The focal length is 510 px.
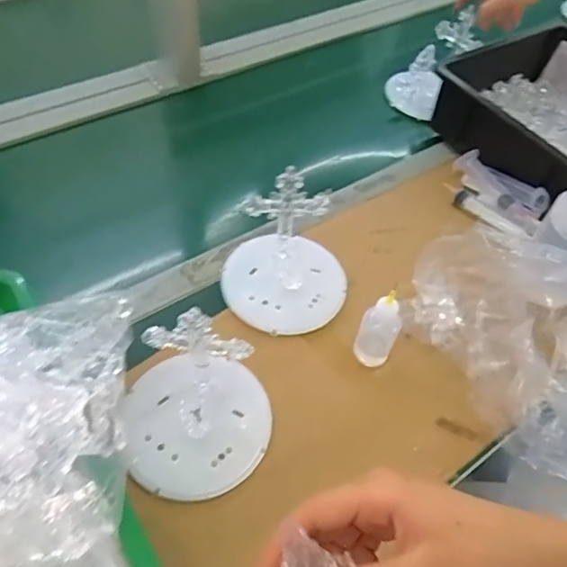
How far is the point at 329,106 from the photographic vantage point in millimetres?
903

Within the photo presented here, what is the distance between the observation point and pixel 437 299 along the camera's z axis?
1.596ft

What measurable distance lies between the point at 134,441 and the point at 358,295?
26.4 cm

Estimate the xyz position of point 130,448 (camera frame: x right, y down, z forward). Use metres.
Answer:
(-0.129, 0.139, 0.433)

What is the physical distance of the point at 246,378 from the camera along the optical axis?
1.548 feet

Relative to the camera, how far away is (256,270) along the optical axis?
546mm

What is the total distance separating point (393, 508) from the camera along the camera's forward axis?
24.4cm

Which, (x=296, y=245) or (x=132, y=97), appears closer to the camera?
(x=296, y=245)

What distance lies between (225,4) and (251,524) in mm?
1171

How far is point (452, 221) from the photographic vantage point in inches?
24.39

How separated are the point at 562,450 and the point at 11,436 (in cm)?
45.1

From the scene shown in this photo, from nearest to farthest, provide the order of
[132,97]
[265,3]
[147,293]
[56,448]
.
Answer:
[56,448]
[147,293]
[132,97]
[265,3]

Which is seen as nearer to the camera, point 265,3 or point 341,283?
point 341,283

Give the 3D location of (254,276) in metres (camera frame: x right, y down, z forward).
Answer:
(-0.031, -0.007, 0.540)

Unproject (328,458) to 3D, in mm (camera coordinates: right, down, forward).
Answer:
(39, 149, 438)

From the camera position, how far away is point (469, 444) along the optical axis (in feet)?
1.516

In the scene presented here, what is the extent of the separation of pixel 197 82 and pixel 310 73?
0.667 feet

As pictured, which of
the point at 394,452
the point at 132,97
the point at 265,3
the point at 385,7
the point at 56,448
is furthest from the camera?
the point at 265,3

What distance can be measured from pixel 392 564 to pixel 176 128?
2.407 feet

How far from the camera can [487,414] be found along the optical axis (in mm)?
471

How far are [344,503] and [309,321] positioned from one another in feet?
0.912

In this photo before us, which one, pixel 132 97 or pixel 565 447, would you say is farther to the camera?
pixel 132 97

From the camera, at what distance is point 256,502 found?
411mm
